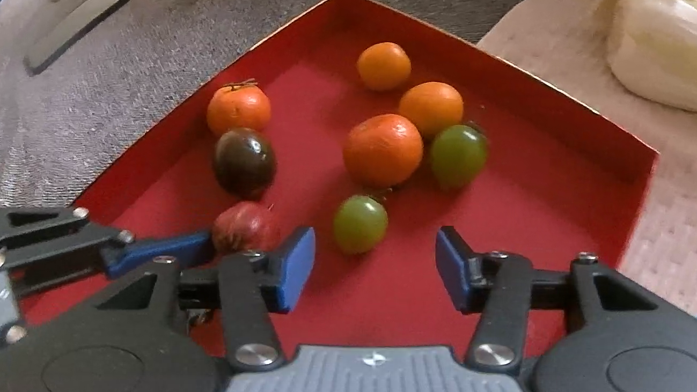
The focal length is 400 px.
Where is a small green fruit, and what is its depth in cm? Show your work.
Pixel: (361, 224)
Edges: (360, 194), (360, 254)
Span in the image = 254 - 194 = 60 px
Actual span ≈ 2.9 cm
Depth = focal length * actual span / span in the image = 400 * 2.9 / 60 = 19.3 cm
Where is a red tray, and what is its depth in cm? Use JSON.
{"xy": [640, 170], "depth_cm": 19.1}
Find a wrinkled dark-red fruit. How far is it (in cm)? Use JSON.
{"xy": [246, 227], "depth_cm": 17.0}
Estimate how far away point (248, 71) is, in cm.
24.7
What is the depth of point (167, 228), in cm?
20.6
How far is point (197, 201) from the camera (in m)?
0.217
